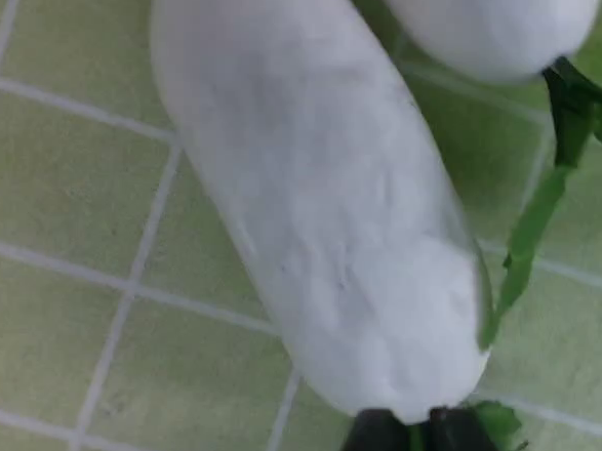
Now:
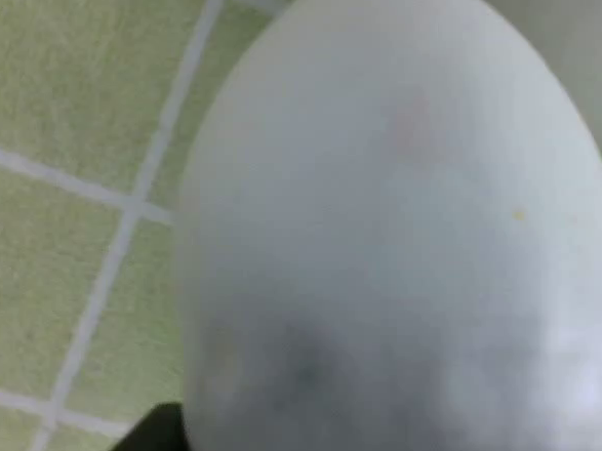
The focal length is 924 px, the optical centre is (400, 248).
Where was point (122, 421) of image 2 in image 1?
[182, 294]
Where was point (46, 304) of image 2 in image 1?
[121, 211]
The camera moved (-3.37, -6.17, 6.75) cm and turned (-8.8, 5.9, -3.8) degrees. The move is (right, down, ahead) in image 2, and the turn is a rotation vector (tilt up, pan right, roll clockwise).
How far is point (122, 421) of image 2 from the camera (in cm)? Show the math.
Match in image 1: (182, 294)
Lens distortion: small
With the camera's turn undone = (182, 294) rotated by (8.8, -5.9, 3.8) degrees = (79, 133)
Parallax in y = 133 - 421 = -288 px
Pixels from centre = 133 - 248 = -115 px
Depth = (focal length * move down - pixels from centre * move ahead) / parallax = (924 * (-6.17) - (-115) * 6.75) / (-288) = (-5701.08 - (-776.25)) / (-288) = -4924.83 / (-288) = 17.1 cm
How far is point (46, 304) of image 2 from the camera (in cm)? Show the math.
Match in image 1: (121, 211)
Lens distortion: small
With the camera's turn undone = (121, 211) rotated by (8.8, -5.9, 3.8) degrees = (15, 40)
Parallax in y = 40 - 304 = -264 px
Pixels from centre = 40 - 248 = -208 px
Depth = (focal length * move down - pixels from centre * move ahead) / parallax = (924 * (-6.17) - (-208) * 6.75) / (-264) = (-5701.08 - (-1404)) / (-264) = -4297.08 / (-264) = 16.3 cm
